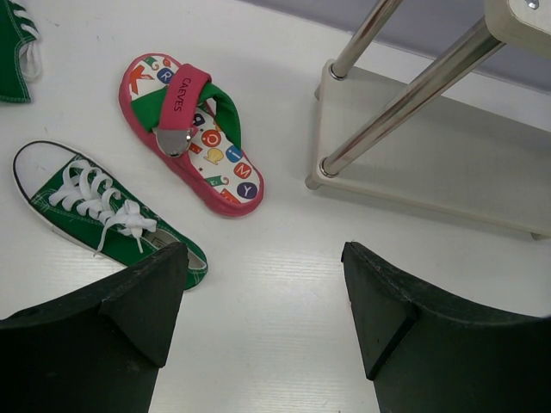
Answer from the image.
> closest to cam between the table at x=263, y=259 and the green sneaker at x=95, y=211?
It's the green sneaker.
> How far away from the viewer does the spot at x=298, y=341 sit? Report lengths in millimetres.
The spot at x=298, y=341 sits about 455mm away.
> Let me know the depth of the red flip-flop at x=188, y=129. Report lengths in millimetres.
400mm from the camera.
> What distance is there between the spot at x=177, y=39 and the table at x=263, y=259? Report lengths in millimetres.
Around 359mm, point to point.
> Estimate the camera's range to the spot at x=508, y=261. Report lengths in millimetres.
That's 598mm.
